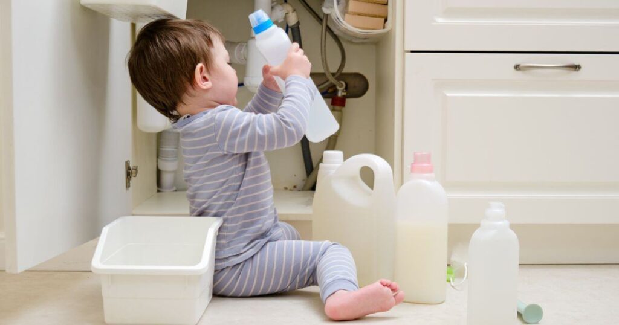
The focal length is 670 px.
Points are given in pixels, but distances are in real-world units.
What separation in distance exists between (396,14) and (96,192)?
74 cm

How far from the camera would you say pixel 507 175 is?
1472 mm

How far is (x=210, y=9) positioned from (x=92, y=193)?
0.88 m

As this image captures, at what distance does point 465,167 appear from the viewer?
1.47m

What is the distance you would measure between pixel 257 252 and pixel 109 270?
290 mm

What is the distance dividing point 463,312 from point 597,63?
68 centimetres

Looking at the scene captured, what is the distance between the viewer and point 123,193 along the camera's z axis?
1446 mm

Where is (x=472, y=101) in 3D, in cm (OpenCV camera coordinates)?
(36, -13, 146)

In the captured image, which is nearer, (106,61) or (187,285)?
(187,285)

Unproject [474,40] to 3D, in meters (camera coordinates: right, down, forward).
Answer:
(0.36, -0.27, 1.46)

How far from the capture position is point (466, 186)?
148cm

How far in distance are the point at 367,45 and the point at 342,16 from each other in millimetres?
353

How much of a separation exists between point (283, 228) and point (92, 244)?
17.3 inches

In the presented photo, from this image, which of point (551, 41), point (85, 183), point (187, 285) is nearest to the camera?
point (187, 285)

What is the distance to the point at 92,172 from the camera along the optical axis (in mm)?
1243

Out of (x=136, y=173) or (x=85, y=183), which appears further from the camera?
(x=136, y=173)

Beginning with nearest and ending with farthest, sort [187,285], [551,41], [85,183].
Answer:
[187,285]
[85,183]
[551,41]

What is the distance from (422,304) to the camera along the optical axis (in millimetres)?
1189

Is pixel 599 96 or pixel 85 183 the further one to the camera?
pixel 599 96

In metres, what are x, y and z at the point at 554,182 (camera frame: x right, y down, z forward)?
(0.54, 0.04, 1.48)

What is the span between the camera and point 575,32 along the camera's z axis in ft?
4.79

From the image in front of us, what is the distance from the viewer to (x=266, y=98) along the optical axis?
133 cm

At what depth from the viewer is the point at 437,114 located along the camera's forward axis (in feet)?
4.81
